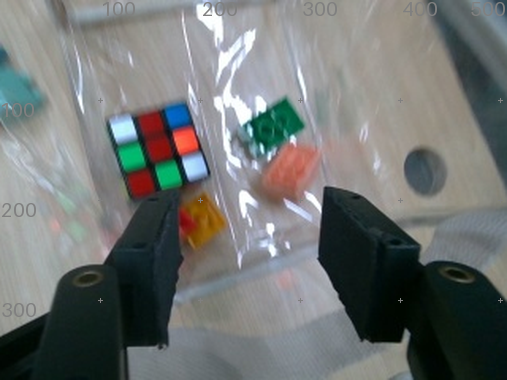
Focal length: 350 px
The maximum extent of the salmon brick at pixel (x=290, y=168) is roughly 0.05 meters.
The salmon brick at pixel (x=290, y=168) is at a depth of 0.29 meters.
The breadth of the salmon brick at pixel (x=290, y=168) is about 0.04 meters.
